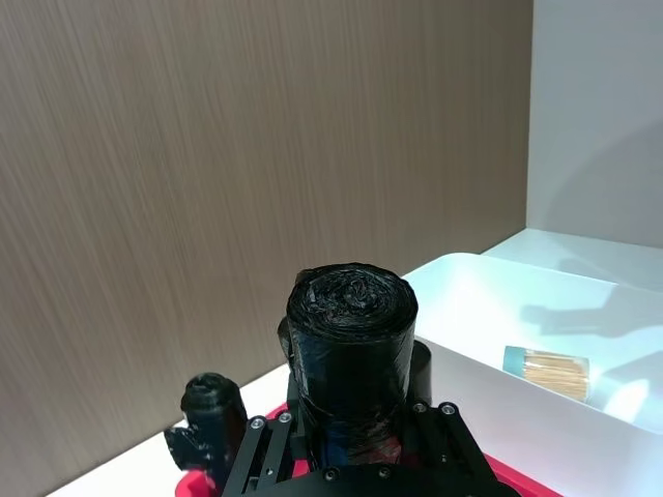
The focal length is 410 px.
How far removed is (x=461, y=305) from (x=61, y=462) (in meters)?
0.495

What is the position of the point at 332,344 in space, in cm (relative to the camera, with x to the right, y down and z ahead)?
(0.0, 3.3, 13.3)

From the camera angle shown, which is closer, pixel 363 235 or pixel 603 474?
pixel 603 474

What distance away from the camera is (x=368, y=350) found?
0.135m

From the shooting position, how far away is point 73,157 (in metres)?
0.375

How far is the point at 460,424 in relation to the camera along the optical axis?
15.0 cm

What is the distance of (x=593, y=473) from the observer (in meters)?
0.290

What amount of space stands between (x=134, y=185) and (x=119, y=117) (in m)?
0.067

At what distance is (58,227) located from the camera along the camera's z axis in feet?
1.234

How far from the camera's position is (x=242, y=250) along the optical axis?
0.498 metres

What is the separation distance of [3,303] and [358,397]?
0.372 meters

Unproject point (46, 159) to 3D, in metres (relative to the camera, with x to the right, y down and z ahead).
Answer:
(-0.258, -0.076, 0.362)

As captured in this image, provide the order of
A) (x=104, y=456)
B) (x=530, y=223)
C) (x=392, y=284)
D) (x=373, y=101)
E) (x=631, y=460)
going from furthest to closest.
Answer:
(x=530, y=223), (x=373, y=101), (x=104, y=456), (x=631, y=460), (x=392, y=284)

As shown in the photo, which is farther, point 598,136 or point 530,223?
point 530,223

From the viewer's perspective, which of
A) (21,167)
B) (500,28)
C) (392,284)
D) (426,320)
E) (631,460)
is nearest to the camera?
(392,284)

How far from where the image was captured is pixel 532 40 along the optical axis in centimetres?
79.2

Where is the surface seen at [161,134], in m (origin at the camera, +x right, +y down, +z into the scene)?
(-0.177, -0.113, 0.418)

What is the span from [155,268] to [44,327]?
113 millimetres

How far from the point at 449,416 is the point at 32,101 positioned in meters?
0.408

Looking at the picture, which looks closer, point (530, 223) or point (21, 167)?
point (21, 167)

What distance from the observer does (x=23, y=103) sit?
13.64 inches

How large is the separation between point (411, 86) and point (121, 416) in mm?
584

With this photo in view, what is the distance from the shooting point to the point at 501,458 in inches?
13.96
